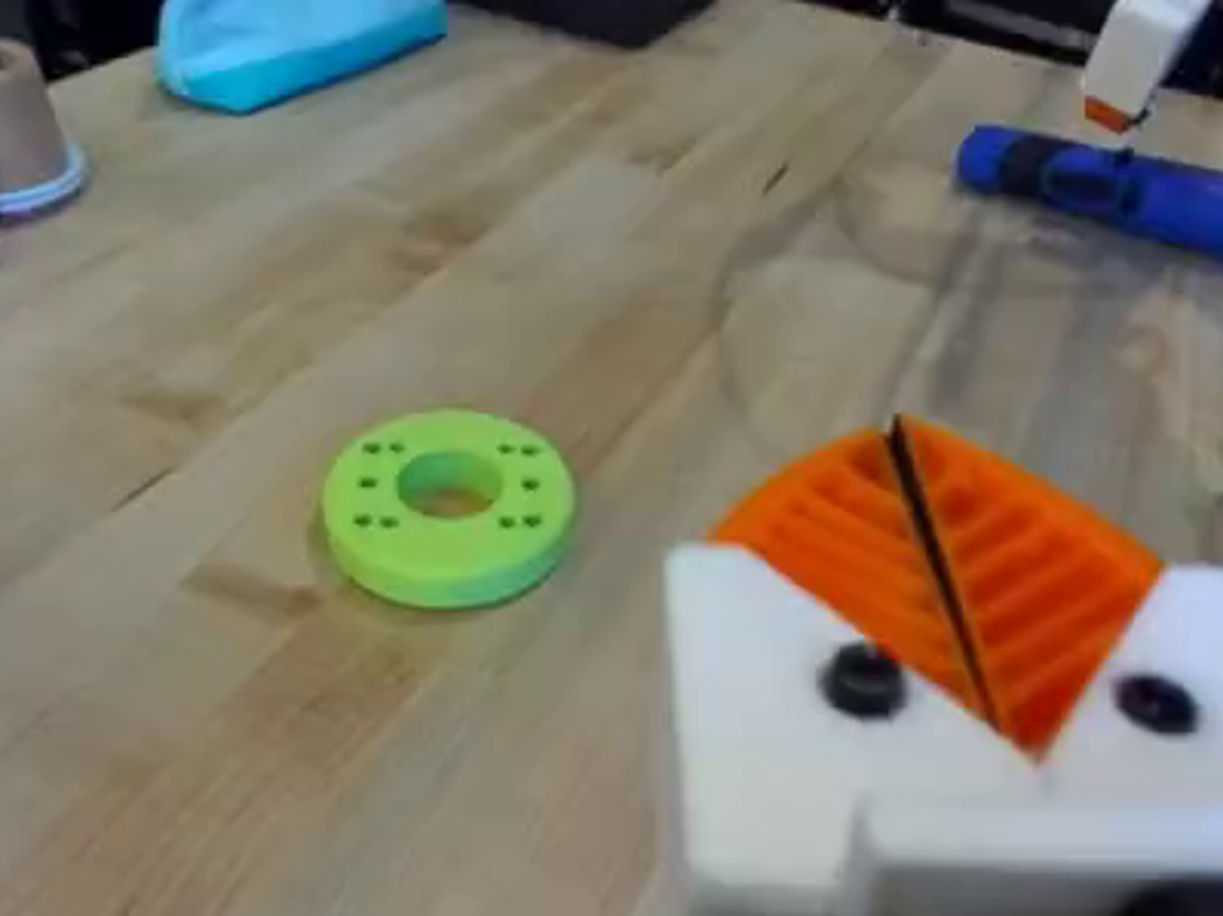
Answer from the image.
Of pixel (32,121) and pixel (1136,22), pixel (32,121) is lower.
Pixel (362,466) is twenty millimetres above the table.
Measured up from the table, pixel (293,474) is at zero millimetres.
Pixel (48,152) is twenty-seven millimetres above the table.
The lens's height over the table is two hundred eighty-four millimetres.
